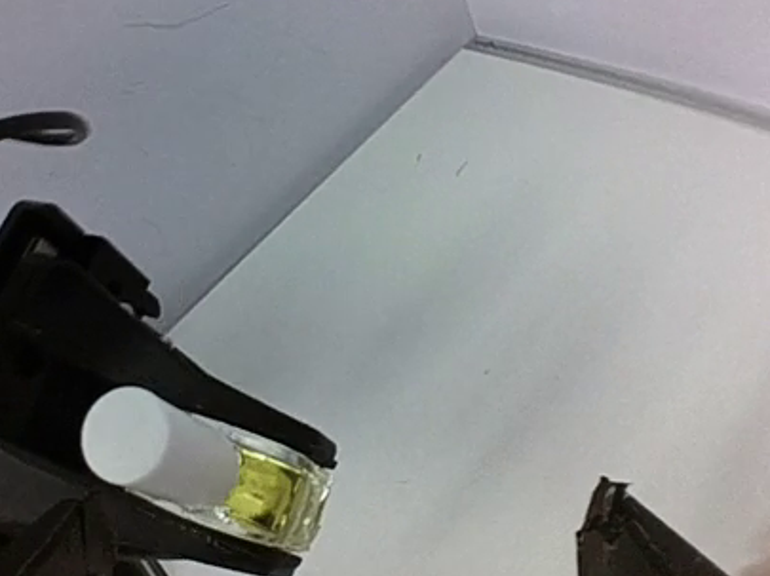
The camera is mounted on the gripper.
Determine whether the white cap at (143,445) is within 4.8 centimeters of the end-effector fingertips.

Yes

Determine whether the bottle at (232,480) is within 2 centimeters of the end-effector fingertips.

No

